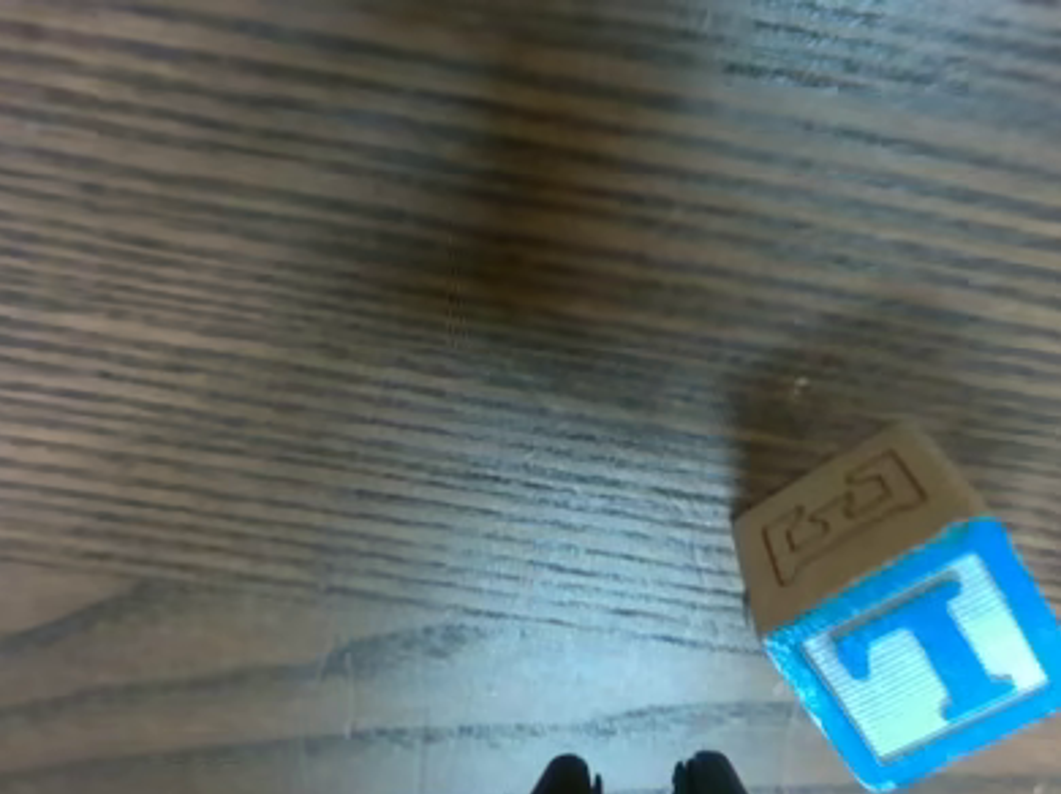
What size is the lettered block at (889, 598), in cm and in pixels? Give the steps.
Real size ≈ 4.1 cm
Edges: (816, 471), (977, 749)
Size in pixels = √((977 − 816)² + (749 − 471)²) = 321 px
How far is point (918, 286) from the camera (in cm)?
11.5
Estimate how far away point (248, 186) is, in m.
0.110
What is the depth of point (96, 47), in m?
0.103
